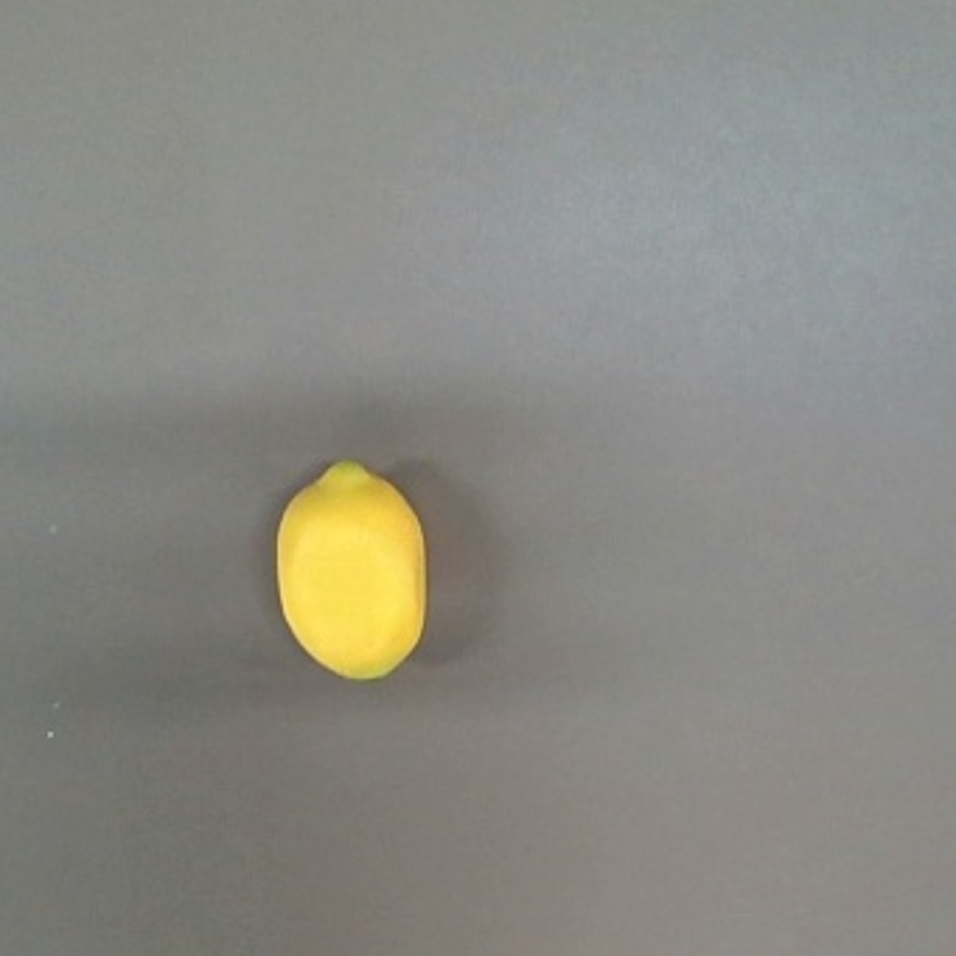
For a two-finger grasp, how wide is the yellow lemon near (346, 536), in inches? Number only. 2.3
